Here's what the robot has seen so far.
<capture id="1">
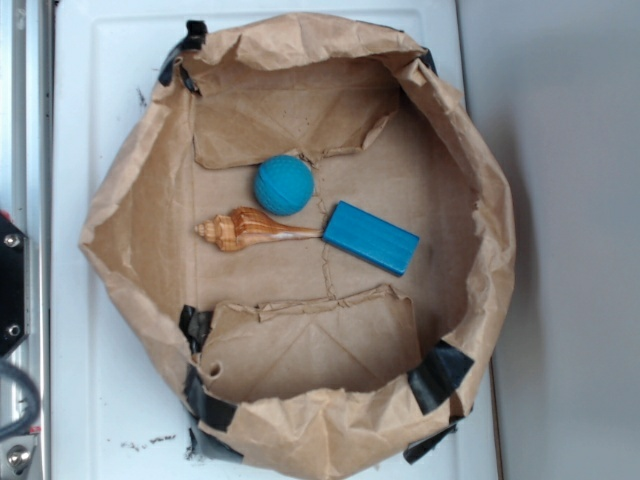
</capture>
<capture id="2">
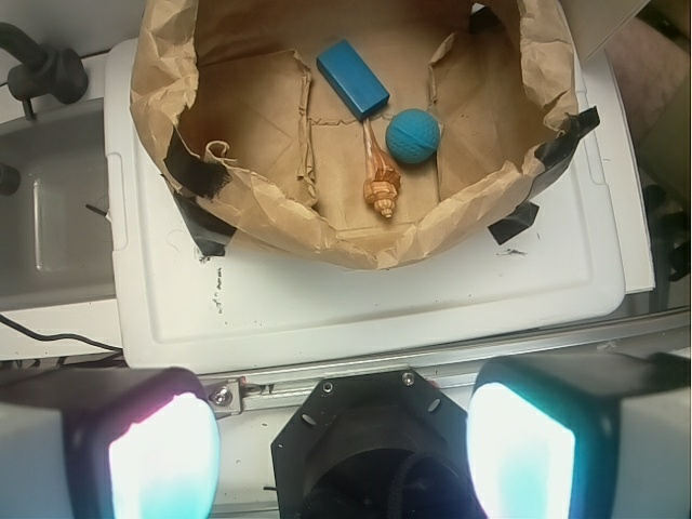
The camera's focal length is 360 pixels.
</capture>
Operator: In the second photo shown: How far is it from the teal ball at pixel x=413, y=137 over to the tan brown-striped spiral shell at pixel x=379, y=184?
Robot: 4.1 centimeters
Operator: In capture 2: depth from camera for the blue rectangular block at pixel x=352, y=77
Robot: 28.1 centimeters
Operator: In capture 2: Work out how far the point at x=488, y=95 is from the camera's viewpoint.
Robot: 28.5 centimeters
